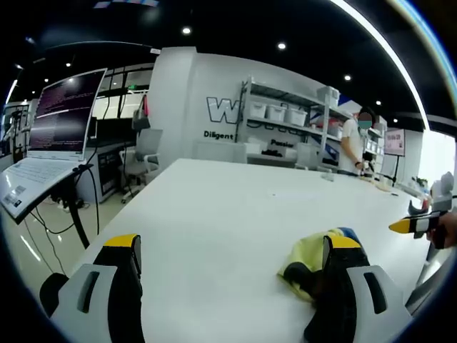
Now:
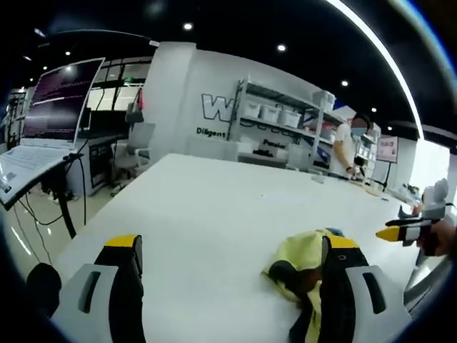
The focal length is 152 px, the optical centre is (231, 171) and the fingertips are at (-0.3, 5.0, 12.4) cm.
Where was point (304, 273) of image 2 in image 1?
[319, 274]
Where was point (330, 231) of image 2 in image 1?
[342, 231]
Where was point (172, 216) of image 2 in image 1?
[184, 221]
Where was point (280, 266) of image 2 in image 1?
[295, 267]
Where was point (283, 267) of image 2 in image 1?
[297, 269]
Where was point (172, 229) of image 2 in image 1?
[184, 234]
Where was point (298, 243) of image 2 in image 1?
[311, 244]
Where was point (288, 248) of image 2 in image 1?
[302, 249]
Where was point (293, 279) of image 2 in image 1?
[308, 280]
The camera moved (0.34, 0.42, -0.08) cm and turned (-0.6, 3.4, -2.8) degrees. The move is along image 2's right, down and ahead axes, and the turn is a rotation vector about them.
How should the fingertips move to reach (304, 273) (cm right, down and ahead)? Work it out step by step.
Match in image 1: (319, 274)
Lens distortion: too large to triangulate
Estimated depth ~ 14.8 cm
Right of the camera ~ 9.6 cm
Down from the camera ~ 13.4 cm
From the fingertips = (right, down, depth) - fingertips = (9.6, 13.4, 14.8) - (-0.3, 5.0, 12.4) = (9.9, 8.4, 2.4) cm
If I closed now, would that point be between the fingertips? no
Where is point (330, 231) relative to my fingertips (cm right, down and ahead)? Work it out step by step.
Match in image 1: (342, 231)
Lens distortion: too large to triangulate
Estimated depth ~ 25.5 cm
Right of the camera ~ 21.3 cm
Down from the camera ~ 13.0 cm
From the fingertips = (right, down, depth) - fingertips = (21.3, 13.0, 25.5) - (-0.3, 5.0, 12.4) = (21.6, 8.0, 13.1) cm
If I closed now, would that point be between the fingertips? no
